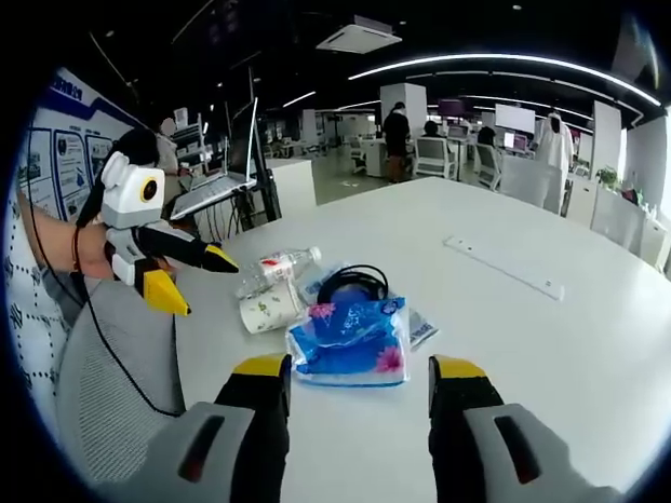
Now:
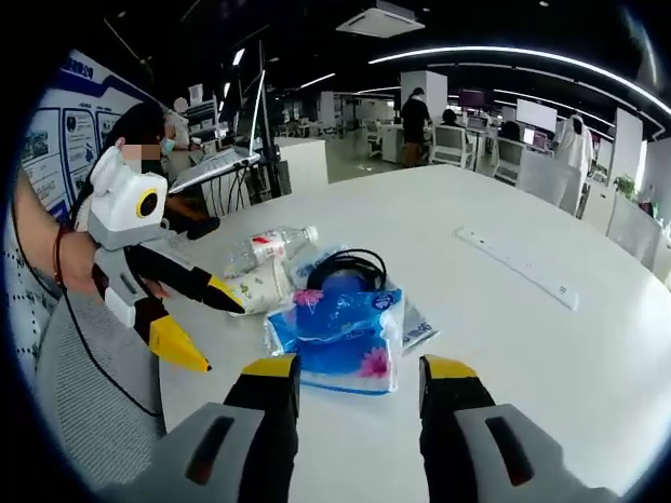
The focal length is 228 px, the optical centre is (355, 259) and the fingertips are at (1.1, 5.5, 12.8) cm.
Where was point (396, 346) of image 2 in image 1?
[406, 343]
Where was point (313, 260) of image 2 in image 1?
[320, 278]
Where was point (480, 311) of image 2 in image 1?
[473, 310]
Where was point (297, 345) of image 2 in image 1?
[318, 353]
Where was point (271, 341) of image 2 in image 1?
[294, 351]
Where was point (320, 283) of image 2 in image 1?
[328, 297]
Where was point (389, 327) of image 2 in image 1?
[399, 327]
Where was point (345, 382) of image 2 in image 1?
[363, 379]
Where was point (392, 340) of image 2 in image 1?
[402, 338]
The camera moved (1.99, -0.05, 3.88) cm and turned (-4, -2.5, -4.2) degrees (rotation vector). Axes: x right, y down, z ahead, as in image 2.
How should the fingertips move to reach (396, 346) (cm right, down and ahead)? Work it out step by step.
Match in image 1: (406, 343)
Lens distortion: too large to triangulate
Depth ≈ 18.9 cm
Right of the camera ≈ 3.6 cm
Down from the camera ≈ 7.7 cm
Offset = (right, down, depth) - fingertips = (3.6, 7.7, 18.9) - (1.1, 5.5, 12.8) = (2.5, 2.2, 6.1) cm
Between the fingers? no
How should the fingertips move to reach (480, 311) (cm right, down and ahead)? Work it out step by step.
Match in image 1: (473, 310)
Lens distortion: too large to triangulate
Depth ≈ 27.7 cm
Right of the camera ≈ 17.2 cm
Down from the camera ≈ 7.3 cm
Offset = (right, down, depth) - fingertips = (17.2, 7.3, 27.7) - (1.1, 5.5, 12.8) = (16.1, 1.8, 14.9) cm
Between the fingers? no
